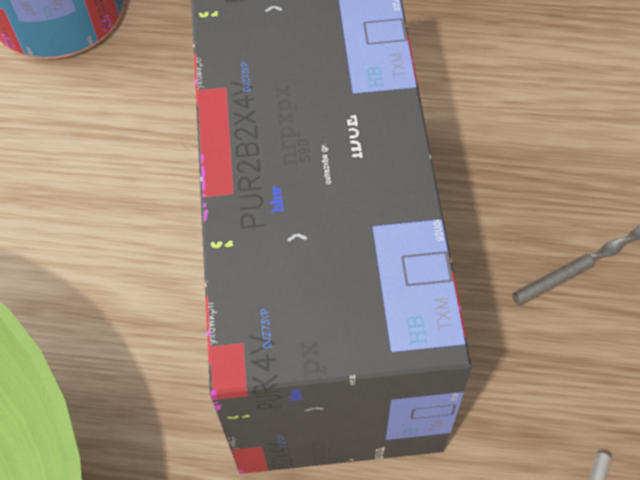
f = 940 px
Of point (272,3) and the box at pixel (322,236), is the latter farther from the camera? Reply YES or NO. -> NO
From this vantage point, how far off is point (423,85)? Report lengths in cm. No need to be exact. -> Approximately 35 centimeters
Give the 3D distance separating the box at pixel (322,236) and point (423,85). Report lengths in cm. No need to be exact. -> Approximately 13 centimeters
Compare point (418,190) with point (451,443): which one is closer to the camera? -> Point (418,190)
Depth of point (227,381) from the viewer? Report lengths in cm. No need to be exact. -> Approximately 22 centimeters
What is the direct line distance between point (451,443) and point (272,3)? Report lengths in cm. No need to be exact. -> Approximately 14 centimeters
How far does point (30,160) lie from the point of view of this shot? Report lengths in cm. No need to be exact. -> Approximately 34 centimeters
